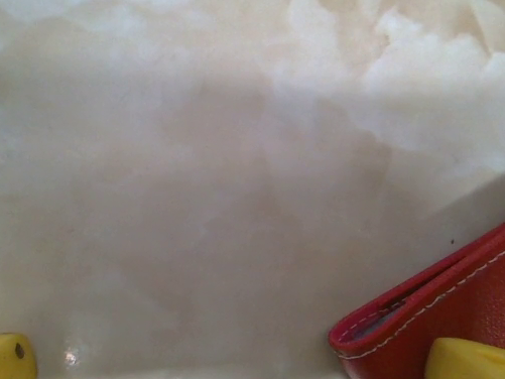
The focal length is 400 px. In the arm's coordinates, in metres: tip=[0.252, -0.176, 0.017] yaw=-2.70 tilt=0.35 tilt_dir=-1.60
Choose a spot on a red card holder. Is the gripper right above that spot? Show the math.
Red card holder: pixel (489, 293)
Where the gripper would land: (225, 343)
Gap right in the picture: about 0.061 m
Gap up in the picture: about 0.014 m
Picture right, in the arm's axes = (cos(yaw), sin(yaw)) = (cos(-2.70), sin(-2.70)) = (-0.904, -0.427)
Picture up, in the arm's axes = (-sin(yaw), cos(yaw)) = (0.427, -0.904)
Move = gap right * picture right + gap up * picture up = 0.061 * (-0.904, -0.427) + 0.014 * (0.427, -0.904) = (-0.049, -0.039) m
Goal = tip + move = (0.252, -0.176) + (-0.049, -0.039) = (0.203, -0.215) m
Length of the move = sqrt((-0.049)^2 + (-0.039)^2) = 0.063 m
Lined up (within 0.02 m)? 0.063 >= 0.02, so no
